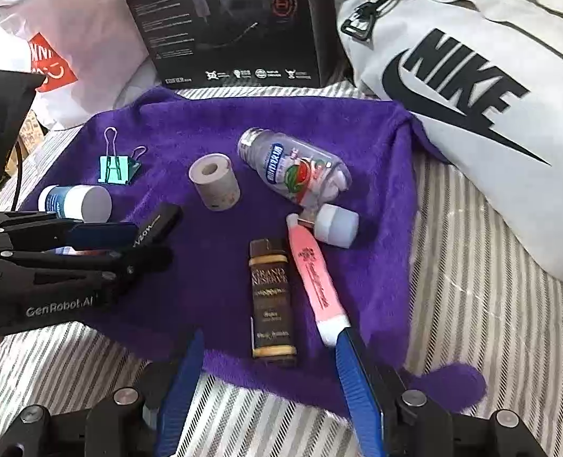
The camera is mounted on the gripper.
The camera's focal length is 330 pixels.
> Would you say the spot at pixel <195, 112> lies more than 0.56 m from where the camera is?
no
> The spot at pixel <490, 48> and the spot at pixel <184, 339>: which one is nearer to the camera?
the spot at pixel <184, 339>
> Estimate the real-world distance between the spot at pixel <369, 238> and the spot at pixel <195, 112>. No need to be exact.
approx. 0.19 m
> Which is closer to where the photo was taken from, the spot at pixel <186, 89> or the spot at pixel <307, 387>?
the spot at pixel <307, 387>
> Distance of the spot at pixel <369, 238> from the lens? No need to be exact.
approx. 0.20 m
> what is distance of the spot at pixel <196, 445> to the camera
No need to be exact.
approx. 0.14 m
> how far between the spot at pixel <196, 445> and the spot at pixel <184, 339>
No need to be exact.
approx. 0.09 m
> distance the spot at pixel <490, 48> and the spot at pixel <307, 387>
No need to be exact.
approx. 0.21 m
